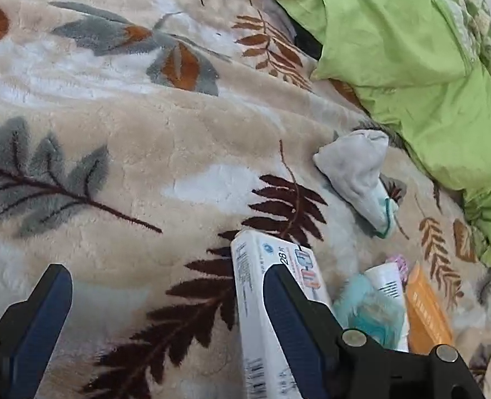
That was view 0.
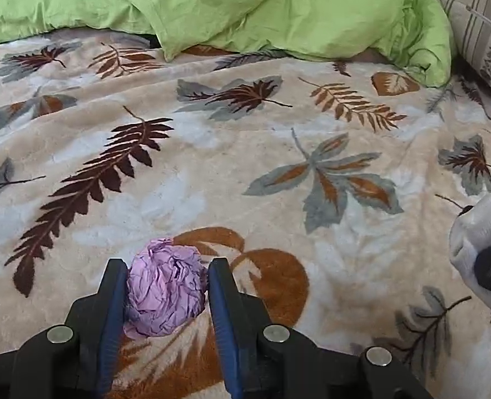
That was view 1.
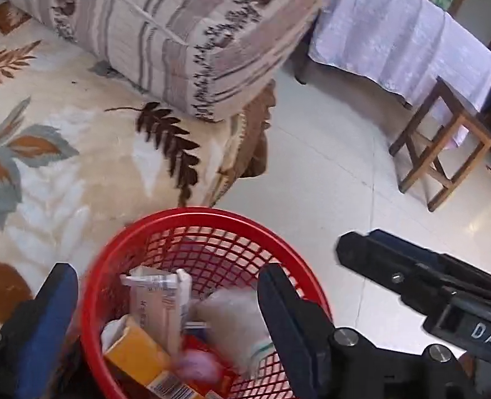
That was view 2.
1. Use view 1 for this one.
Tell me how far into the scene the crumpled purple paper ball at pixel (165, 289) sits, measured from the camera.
0.104 m
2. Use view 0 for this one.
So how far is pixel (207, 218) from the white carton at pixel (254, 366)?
0.082 m
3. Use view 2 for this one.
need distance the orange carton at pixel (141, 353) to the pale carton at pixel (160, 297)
0.061 m
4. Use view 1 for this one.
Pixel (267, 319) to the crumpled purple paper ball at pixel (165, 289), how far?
0.034 m
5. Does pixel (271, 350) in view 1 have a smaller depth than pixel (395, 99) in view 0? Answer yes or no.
Yes
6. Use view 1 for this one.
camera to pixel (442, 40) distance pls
0.592 m
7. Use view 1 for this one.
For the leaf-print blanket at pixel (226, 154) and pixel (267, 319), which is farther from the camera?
The leaf-print blanket at pixel (226, 154)
